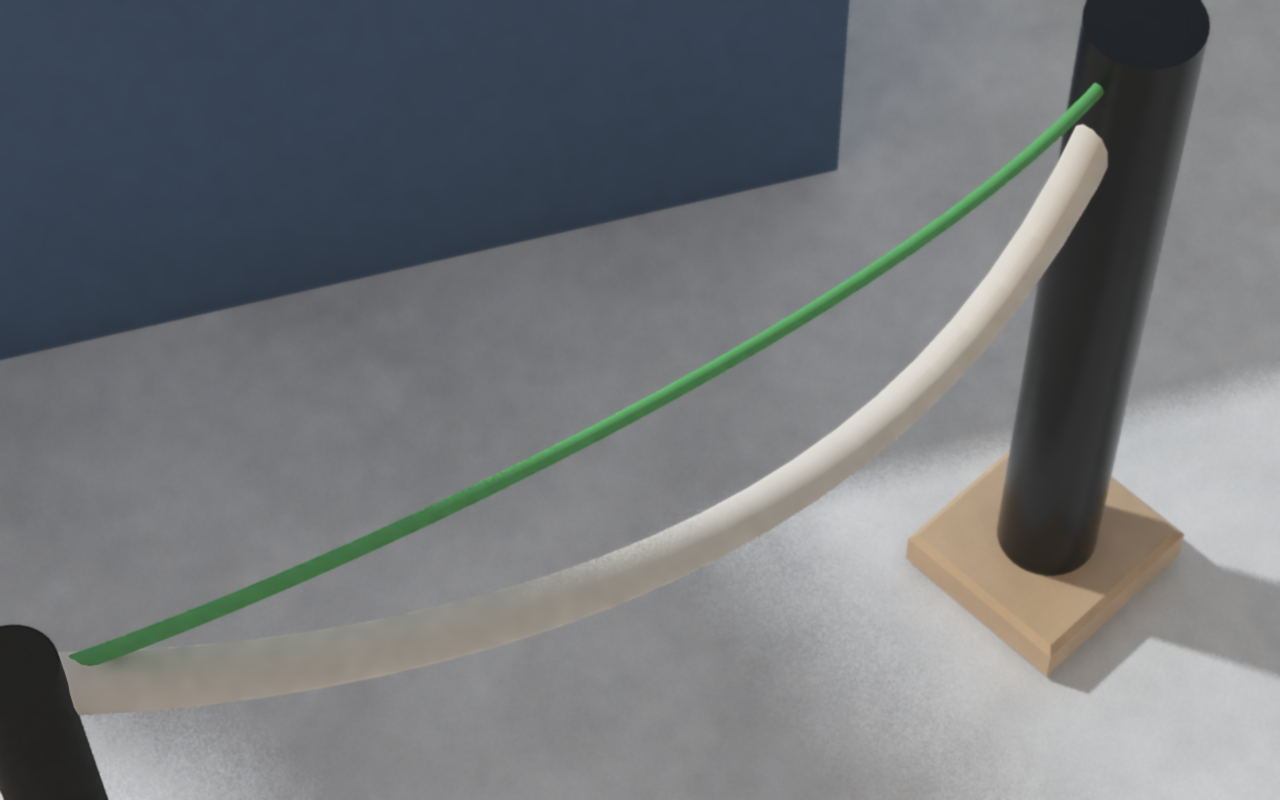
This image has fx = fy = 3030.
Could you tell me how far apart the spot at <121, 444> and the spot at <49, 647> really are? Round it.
0.41 m.
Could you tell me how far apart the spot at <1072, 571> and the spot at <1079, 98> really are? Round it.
0.20 m.
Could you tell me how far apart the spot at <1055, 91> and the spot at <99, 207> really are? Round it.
0.31 m.
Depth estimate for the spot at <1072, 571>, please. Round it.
0.87 m.
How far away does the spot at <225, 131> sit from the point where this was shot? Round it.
0.87 m.
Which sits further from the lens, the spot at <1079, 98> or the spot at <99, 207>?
The spot at <99, 207>.
